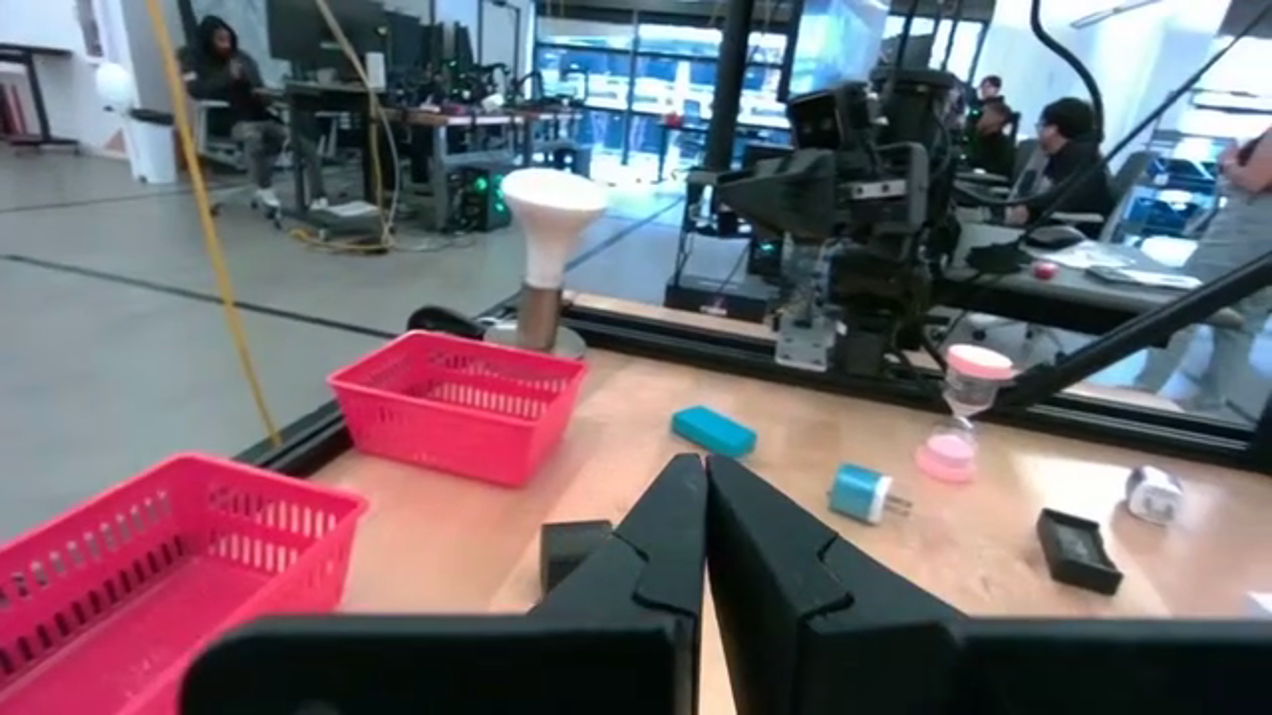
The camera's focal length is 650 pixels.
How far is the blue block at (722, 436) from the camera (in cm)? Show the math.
Real size ≈ 6.5 cm
Opposite edges: (677, 413), (750, 450)
Size in the image = sqrt((750 - 677)^2 + (450 - 413)^2) = 82 px
Depth = focal length * real size / size in the image = 650 * 6.5 / 82 = 51.5 cm
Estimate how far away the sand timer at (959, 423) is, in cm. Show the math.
Real size ≈ 10.6 cm
Opposite edges: (941, 480), (985, 348)
Size in the image = sqrt((985 - 941)^2 + (480 - 348)^2) = 139 px
Depth = focal length * real size / size in the image = 650 * 10.6 / 139 = 49.6 cm
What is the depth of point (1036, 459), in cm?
54.4
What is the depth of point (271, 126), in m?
3.852
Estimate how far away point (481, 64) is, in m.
4.072
